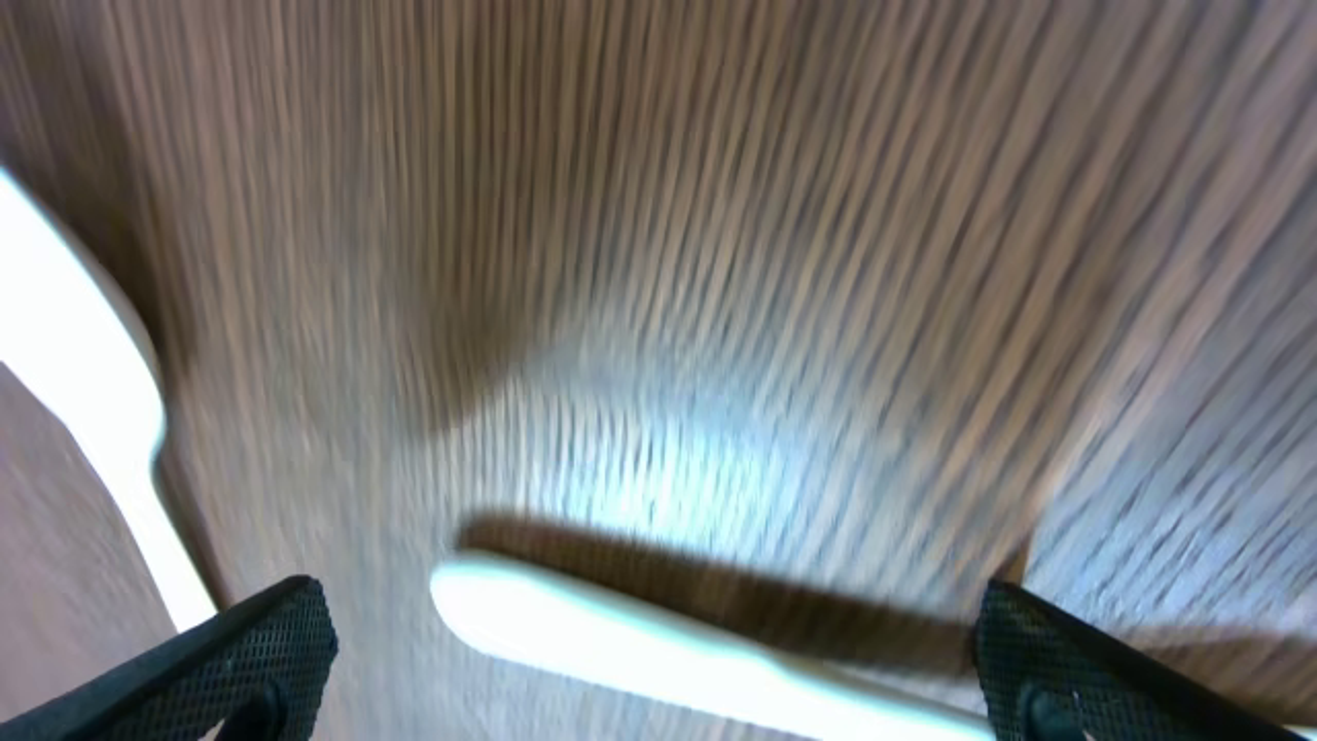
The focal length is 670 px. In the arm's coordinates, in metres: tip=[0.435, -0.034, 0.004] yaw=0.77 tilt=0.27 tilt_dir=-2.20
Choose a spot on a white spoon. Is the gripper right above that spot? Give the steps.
White spoon: pixel (75, 346)
Where the gripper would land: (676, 541)
Error right in the picture ≈ -0.109 m
Error up in the picture ≈ 0.024 m
Picture right, in the arm's axes = (cos(yaw), sin(yaw)) = (cos(0.77), sin(0.77)) = (0.718, 0.696)
Picture up, in the arm's axes = (-sin(yaw), cos(yaw)) = (-0.696, 0.718)
Move = error right × picture right + error up × picture up = -0.109 × (0.718, 0.696) + 0.024 × (-0.696, 0.718) = (-0.095, -0.059) m
Goal = tip + move = (0.435, -0.034) + (-0.095, -0.059) = (0.340, -0.093) m
Distance to move = √((-0.095)² + (-0.059)²) = 0.112 m
Lined up (within 0.02 m)? 0.112 ≥ 0.02, so no
